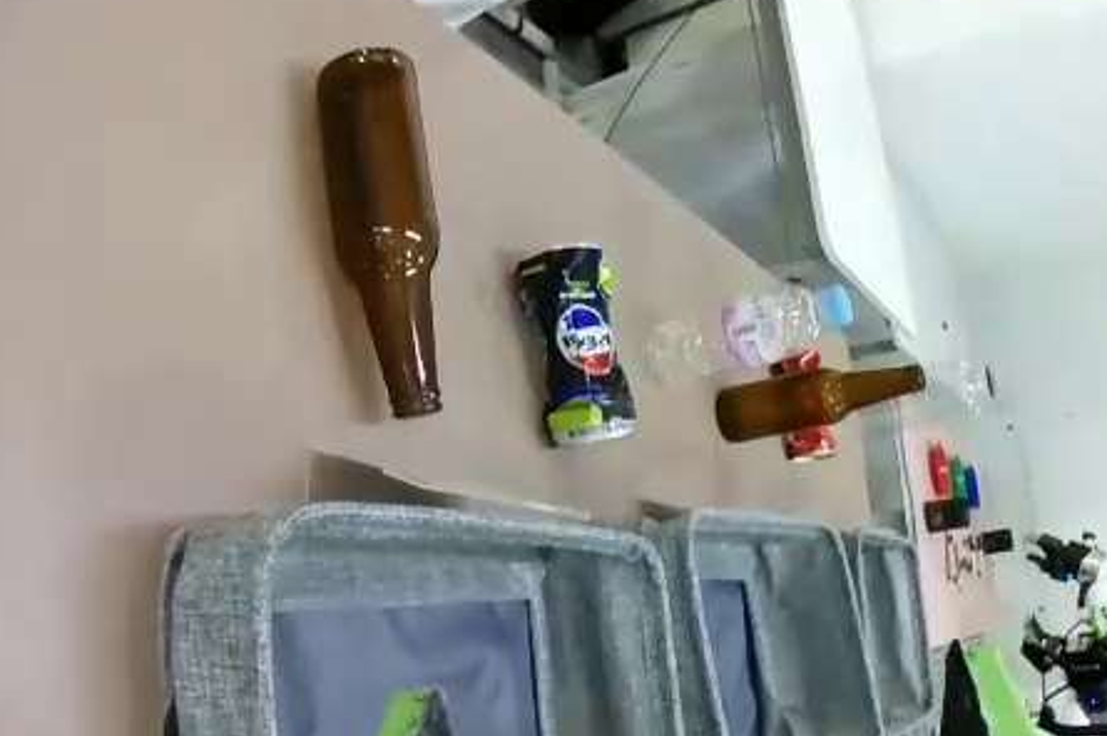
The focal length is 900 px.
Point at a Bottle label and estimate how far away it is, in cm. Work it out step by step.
Position in the image: (752, 326)
Opposite edges: (746, 296), (760, 367)
Apparent span = √((760 − 746)² + (367 − 296)²) = 72 px
True span ≈ 5.6 cm
Distance from the camera = focal length × true span / apparent span = 900 × 5.6 / 72 = 70.0 cm
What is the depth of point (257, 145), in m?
0.401
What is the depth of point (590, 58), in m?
2.381
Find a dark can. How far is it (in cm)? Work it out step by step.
Position in the image: (565, 284)
Opposite edges: (558, 249), (592, 440)
Apparent span = √((592 − 558)² + (440 − 249)²) = 194 px
True span ≈ 12.3 cm
Distance from the camera = focal length × true span / apparent span = 900 × 12.3 / 194 = 57.1 cm
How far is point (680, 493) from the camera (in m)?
0.742
